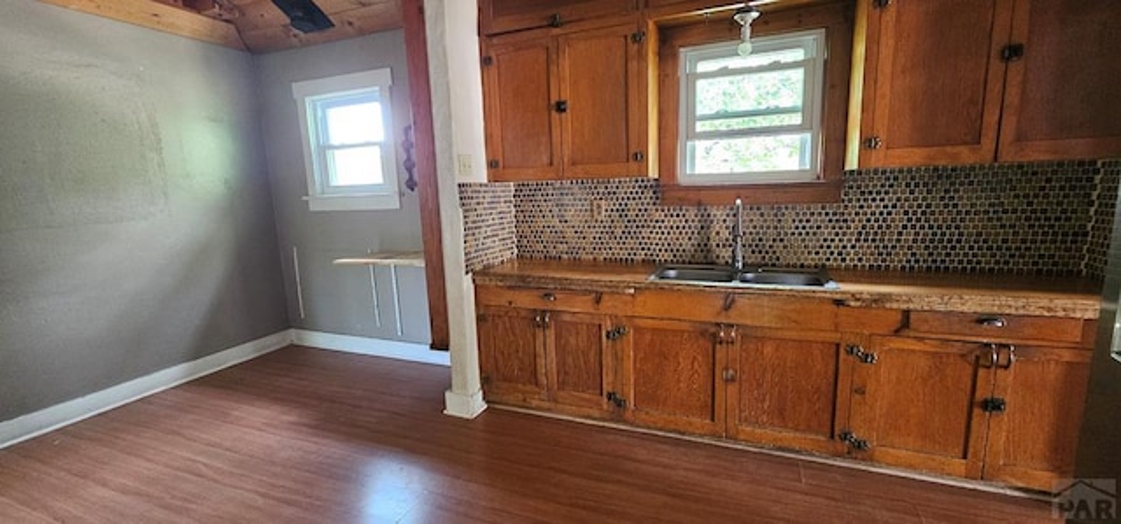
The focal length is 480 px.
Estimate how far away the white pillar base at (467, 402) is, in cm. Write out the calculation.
Opposite edges: (444, 403), (487, 405)
Real span ~ 25.1 cm
Span in pixels = sqrt((487 - 444)**2 + (405 - 403)**2) = 43 px
Depth = focal length * real span / span in pixels = 480 * 25.1 / 43 = 280.2 cm
